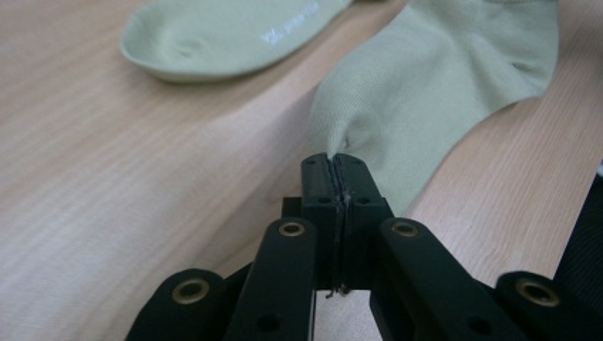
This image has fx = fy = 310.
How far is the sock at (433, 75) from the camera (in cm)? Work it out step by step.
Real size ~ 7.6 cm
Endpoints: (389, 25), (476, 124)
Size in the image = sqrt((476 - 389)**2 + (124 - 25)**2) = 132 px
Distance from the camera = focal length * real size / size in the image = 310 * 7.6 / 132 = 17.8 cm
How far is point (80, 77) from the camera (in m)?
0.151
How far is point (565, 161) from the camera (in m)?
0.179
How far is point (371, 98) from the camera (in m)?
0.130
